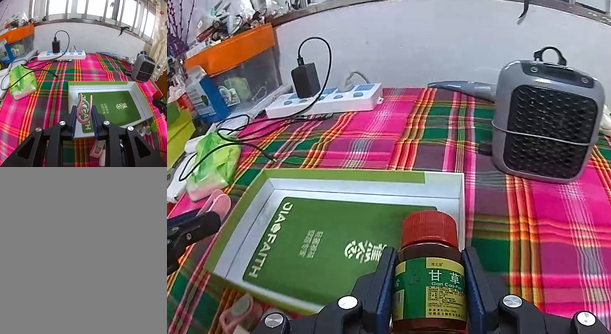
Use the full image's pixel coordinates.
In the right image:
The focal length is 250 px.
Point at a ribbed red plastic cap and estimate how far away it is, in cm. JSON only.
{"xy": [428, 228], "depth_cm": 11.2}
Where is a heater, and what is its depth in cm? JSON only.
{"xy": [548, 126], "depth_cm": 22.1}
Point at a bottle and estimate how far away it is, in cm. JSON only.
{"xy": [430, 285], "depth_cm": 9.2}
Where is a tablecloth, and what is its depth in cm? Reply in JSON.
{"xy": [569, 228], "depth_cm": 22.4}
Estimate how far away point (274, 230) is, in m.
0.235
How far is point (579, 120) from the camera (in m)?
0.204
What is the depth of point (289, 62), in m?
0.592
